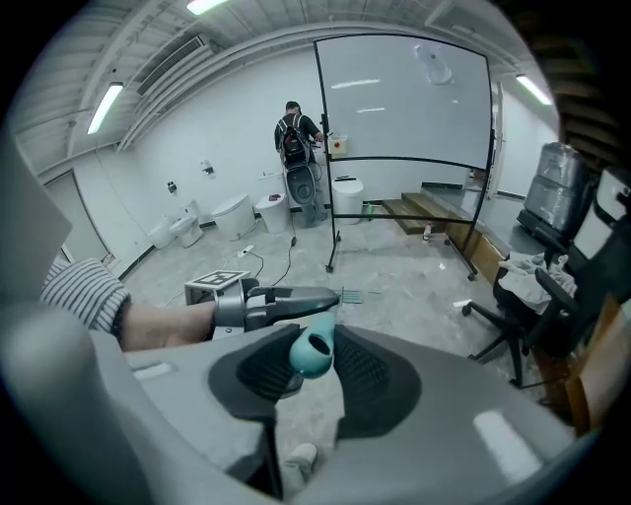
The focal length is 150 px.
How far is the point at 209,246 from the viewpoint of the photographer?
201.7 cm

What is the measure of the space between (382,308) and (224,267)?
159.4 centimetres

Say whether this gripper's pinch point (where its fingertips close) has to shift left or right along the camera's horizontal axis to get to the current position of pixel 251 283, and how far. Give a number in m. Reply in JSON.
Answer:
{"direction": "left", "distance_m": 0.078}

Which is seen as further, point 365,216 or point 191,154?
point 191,154

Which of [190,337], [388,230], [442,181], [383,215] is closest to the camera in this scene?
[190,337]

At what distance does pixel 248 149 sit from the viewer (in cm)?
193.5

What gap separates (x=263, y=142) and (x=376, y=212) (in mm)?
1995

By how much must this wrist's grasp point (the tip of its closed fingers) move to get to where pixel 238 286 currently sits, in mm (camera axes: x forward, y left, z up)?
(58, 87, 10)

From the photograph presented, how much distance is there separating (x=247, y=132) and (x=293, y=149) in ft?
3.593

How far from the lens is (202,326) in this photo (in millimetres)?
115

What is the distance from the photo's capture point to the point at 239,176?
85.11 inches

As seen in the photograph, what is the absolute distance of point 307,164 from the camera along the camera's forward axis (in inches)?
61.04

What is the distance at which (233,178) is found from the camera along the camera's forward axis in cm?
218.4

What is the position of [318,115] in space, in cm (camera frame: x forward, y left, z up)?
(158.3, -3.2, 181.0)

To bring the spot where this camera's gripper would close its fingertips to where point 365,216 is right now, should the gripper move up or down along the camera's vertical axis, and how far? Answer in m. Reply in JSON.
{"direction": "up", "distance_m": 0.328}

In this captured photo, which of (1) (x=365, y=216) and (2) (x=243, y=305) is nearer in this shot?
(2) (x=243, y=305)

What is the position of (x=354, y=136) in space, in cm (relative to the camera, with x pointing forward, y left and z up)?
(81.2, -24.6, 74.5)

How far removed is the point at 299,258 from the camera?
144.5 centimetres

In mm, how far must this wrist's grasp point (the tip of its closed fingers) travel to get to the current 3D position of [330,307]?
72

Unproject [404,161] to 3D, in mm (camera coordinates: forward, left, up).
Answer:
(1854, -1333, 1360)

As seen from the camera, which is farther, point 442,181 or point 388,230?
point 442,181

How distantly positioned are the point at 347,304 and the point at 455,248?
4.157 feet

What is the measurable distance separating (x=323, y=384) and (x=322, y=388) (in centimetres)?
2.1

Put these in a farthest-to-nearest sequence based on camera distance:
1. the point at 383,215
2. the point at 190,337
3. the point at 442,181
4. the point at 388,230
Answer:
the point at 442,181 > the point at 388,230 > the point at 383,215 > the point at 190,337

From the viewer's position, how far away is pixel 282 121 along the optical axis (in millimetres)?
1342

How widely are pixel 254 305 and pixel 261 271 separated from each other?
1304 mm

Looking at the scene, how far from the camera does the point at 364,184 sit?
2140 mm
